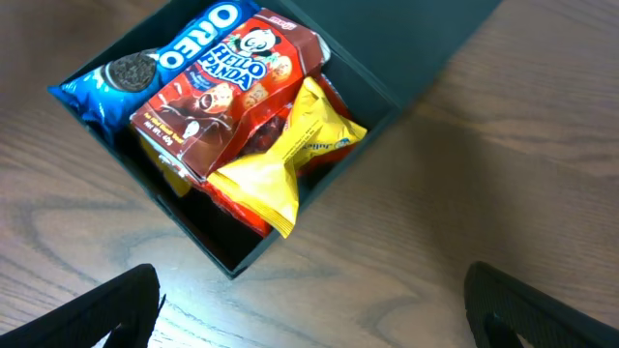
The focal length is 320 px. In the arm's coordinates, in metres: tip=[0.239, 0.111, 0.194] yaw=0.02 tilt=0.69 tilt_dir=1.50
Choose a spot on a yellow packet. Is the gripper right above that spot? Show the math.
Yellow packet: pixel (256, 179)
Where the gripper would land: (289, 266)
Gap right in the image ≈ -0.026 m
Gap up in the image ≈ 0.058 m
Image right, in the arm's axes = (cos(yaw), sin(yaw)) = (cos(0.02), sin(0.02)) = (1.000, 0.020)
Image up, in the arm's axes = (-sin(yaw), cos(yaw)) = (-0.020, 1.000)
Move = gap right × image right + gap up × image up = -0.026 × (1.000, 0.020) + 0.058 × (-0.020, 1.000) = (-0.027, 0.057) m
Goal = tip + move = (0.239, 0.111) + (-0.027, 0.057) = (0.212, 0.168) m
Distance to move = √((-0.027)² + 0.057²) = 0.063 m
Lined up (within 0.02 m)? 0.063 ≥ 0.02, so no
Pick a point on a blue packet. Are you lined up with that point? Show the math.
Blue packet: pixel (110, 91)
Where the gripper would land: (289, 266)
Gap right in the image ≈ -0.133 m
Gap up in the image ≈ 0.121 m
Image right, in the arm's axes = (cos(yaw), sin(yaw)) = (cos(0.02), sin(0.02)) = (1.000, 0.020)
Image up, in the arm's axes = (-sin(yaw), cos(yaw)) = (-0.020, 1.000)
Move = gap right × image right + gap up × image up = -0.133 × (1.000, 0.020) + 0.121 × (-0.020, 1.000) = (-0.135, 0.118) m
Goal = tip + move = (0.239, 0.111) + (-0.135, 0.118) = (0.104, 0.229) m
Distance to move = √((-0.135)² + 0.118²) = 0.179 m
Lined up (within 0.02 m)? 0.179 ≥ 0.02, so no
